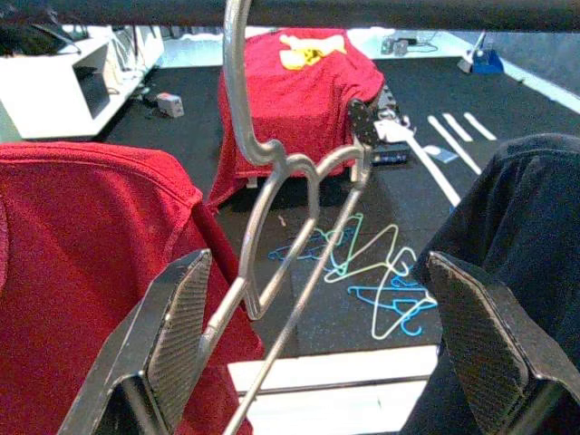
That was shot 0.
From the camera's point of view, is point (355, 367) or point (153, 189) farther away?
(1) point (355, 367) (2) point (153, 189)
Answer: 1
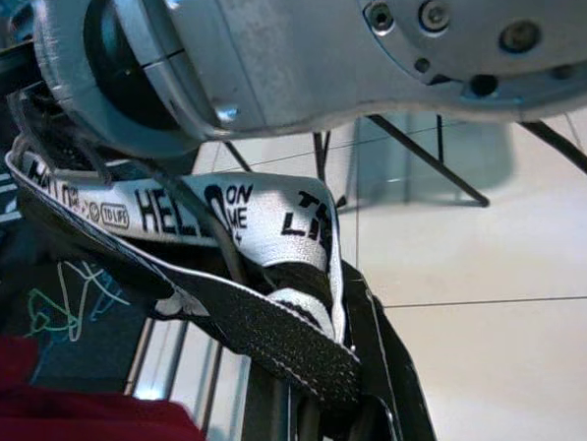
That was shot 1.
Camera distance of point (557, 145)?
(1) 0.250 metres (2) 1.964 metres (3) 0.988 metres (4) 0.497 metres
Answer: 4
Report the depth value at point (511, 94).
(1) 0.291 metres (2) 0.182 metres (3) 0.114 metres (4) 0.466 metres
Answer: 3
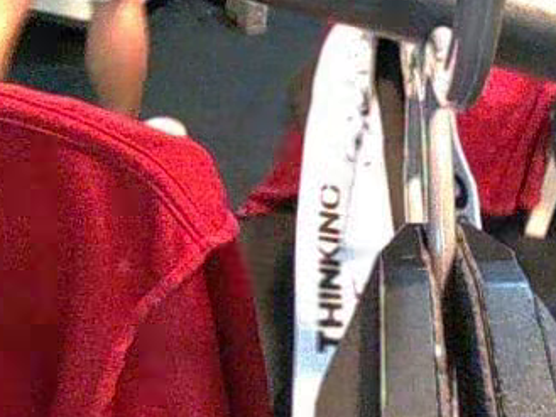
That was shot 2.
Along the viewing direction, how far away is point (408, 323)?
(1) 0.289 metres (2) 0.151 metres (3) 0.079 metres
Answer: 3
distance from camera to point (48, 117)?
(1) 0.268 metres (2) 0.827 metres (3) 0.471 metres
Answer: 1
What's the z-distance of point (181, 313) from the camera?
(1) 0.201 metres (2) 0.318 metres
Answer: 2
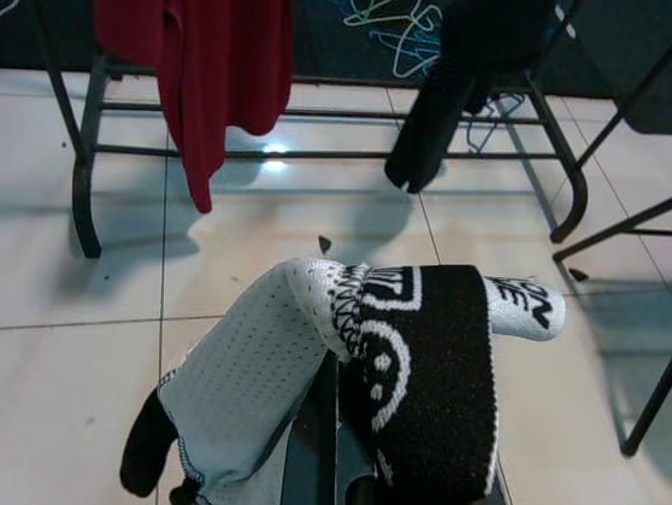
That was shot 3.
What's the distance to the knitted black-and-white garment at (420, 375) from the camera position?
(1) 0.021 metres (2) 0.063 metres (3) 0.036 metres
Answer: 2
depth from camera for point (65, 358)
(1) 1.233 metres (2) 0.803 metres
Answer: 2
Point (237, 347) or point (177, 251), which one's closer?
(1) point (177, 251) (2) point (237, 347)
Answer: 2
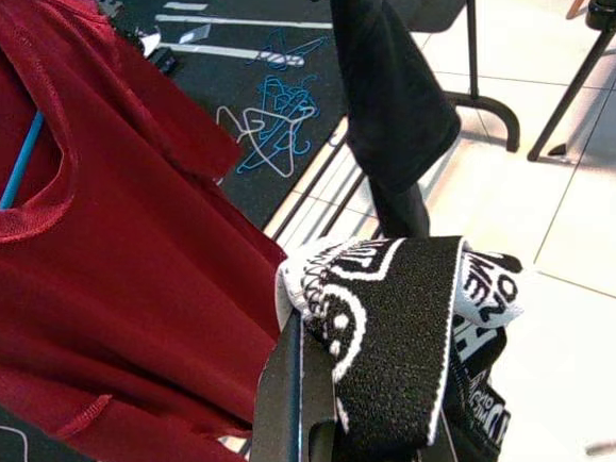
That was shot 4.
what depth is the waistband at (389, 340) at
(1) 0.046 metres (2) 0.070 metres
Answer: 2
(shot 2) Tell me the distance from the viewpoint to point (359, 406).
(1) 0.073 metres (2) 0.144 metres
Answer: 1
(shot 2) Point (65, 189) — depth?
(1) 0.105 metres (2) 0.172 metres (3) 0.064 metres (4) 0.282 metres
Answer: 4
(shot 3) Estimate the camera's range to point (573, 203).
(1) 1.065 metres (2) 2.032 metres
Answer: 1
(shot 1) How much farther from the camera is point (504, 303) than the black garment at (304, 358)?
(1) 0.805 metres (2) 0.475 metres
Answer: 1
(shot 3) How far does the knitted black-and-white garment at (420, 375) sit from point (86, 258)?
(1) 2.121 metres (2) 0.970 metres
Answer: 2
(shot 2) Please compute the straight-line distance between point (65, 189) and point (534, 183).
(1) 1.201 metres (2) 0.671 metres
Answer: 1
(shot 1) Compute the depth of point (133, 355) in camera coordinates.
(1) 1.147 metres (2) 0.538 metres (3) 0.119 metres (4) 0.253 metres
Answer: 1
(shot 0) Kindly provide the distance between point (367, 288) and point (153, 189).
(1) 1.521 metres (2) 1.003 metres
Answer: 2
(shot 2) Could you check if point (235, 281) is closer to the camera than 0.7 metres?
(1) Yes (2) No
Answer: 1
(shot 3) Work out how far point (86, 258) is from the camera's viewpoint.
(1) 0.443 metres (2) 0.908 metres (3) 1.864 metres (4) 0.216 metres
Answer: 2
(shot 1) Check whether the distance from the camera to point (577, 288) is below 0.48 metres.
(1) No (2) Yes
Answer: 1
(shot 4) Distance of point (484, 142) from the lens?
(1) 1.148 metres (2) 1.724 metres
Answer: 1
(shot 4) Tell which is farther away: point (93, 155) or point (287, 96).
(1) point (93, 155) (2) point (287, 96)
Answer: 2
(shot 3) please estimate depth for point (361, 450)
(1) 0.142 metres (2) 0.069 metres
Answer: 2
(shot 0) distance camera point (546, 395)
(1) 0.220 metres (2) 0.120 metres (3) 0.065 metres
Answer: 3
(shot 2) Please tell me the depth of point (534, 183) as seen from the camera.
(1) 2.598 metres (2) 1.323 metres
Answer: 2
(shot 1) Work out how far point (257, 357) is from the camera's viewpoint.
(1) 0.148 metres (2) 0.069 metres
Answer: 2
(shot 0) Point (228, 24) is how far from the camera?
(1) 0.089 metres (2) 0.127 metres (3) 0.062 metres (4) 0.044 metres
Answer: 2
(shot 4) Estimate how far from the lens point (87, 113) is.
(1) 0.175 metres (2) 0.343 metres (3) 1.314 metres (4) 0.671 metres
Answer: 2
